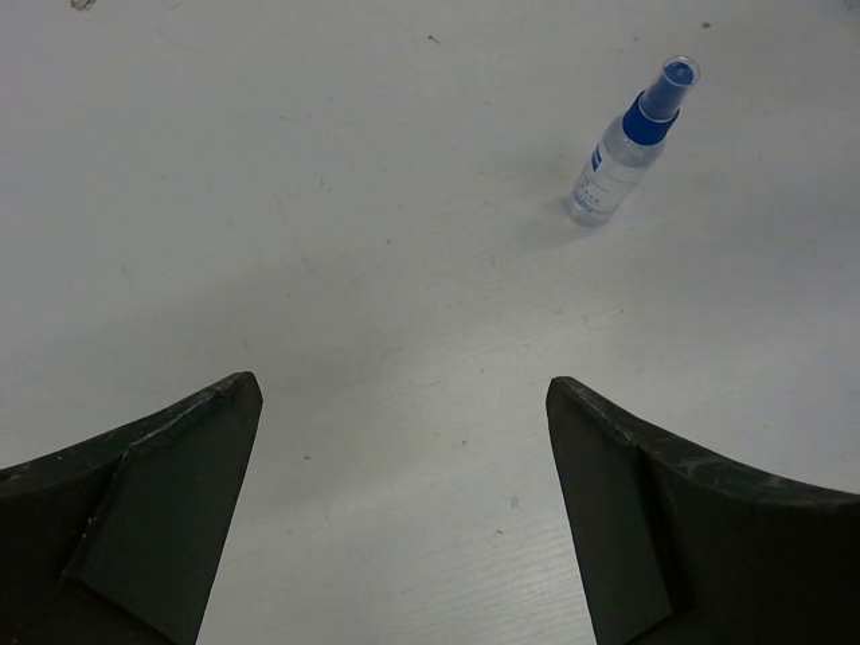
- Does the blue-capped bottle measure less than 14 millimeters from side to side? Yes or no?
- no
